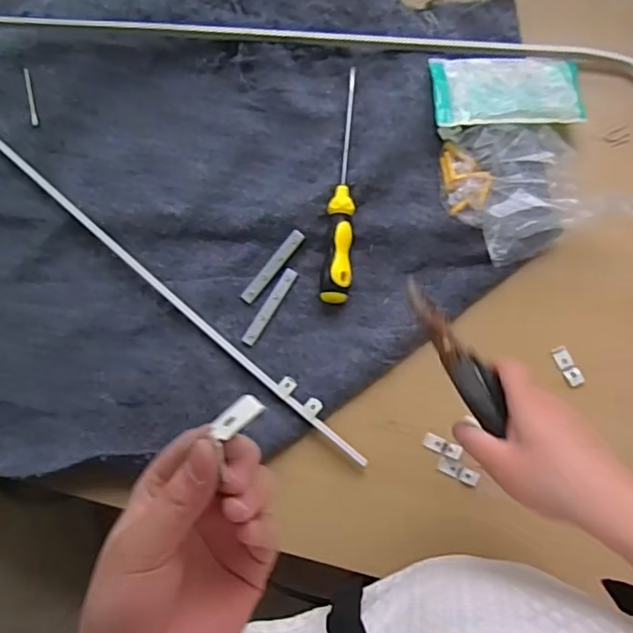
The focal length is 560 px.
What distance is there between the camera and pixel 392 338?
59.4 centimetres

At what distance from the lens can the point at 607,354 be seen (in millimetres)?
587

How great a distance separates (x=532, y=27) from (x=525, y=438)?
26.80 inches

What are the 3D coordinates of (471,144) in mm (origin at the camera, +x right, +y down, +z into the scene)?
(148, -165, 589)

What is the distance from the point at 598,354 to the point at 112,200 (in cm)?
53.9

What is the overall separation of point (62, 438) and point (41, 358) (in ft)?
0.316

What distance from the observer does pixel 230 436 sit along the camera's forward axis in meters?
0.222

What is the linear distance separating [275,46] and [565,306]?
408mm

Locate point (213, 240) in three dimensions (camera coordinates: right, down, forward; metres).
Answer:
(-0.118, -0.082, 0.627)

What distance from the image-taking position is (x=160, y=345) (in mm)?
613

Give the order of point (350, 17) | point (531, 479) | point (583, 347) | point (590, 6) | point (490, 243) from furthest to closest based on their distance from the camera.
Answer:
point (590, 6), point (350, 17), point (583, 347), point (490, 243), point (531, 479)

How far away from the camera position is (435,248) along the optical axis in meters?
0.603

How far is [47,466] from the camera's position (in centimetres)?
58.9

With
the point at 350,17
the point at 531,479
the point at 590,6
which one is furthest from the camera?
the point at 590,6

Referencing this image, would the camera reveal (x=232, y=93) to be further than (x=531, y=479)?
Yes

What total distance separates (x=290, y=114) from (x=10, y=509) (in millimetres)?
834

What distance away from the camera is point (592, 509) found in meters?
0.362

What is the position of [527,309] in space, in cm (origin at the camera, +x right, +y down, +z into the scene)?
(21.0, -0.3, 59.9)

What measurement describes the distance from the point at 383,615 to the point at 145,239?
0.460 meters

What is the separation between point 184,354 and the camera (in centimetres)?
60.4

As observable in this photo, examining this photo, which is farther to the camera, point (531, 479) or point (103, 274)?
point (103, 274)

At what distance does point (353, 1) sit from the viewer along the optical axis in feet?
2.132

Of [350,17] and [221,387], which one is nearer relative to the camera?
[221,387]
